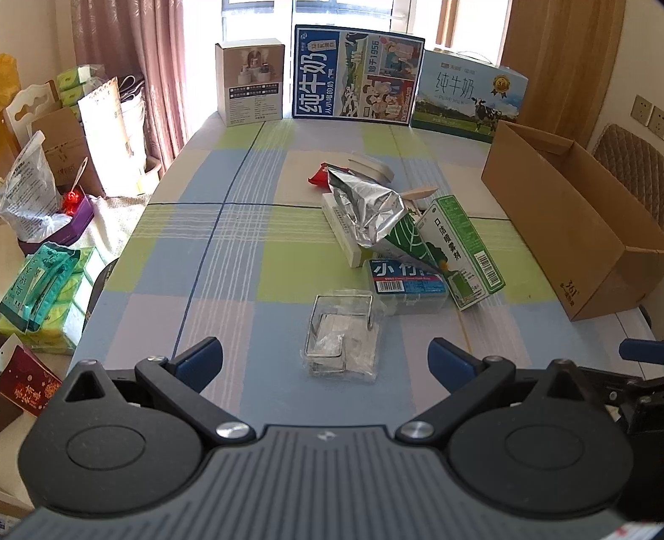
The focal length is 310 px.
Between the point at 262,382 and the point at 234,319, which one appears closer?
the point at 262,382

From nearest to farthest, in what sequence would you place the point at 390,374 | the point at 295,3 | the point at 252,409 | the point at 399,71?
the point at 252,409, the point at 390,374, the point at 399,71, the point at 295,3

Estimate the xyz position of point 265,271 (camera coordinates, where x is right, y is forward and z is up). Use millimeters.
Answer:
(-74, 350, -2)

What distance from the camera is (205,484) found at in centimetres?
4.3

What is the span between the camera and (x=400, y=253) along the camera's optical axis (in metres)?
0.29

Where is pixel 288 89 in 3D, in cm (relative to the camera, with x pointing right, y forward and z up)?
(-9.8, 63.6, 41.6)

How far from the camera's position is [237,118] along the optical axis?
0.61 meters

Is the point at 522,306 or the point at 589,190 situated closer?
the point at 522,306

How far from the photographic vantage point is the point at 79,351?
243mm

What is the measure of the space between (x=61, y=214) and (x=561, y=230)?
123.1 centimetres

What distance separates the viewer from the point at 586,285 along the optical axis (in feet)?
0.97

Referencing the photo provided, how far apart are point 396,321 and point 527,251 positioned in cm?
26.8

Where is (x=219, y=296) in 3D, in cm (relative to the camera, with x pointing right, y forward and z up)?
(-11.9, 31.8, -2.8)

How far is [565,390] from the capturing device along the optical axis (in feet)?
0.23

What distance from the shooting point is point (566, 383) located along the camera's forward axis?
0.236 feet

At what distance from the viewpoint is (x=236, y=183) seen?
0.47 m

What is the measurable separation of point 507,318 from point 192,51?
172.5cm

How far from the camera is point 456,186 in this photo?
51.7 centimetres

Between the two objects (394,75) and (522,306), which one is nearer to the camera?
(522,306)

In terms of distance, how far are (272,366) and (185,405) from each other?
0.21 meters

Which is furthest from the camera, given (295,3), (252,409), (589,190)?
(295,3)

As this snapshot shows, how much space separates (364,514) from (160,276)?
13.97 inches

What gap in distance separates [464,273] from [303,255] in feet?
0.61
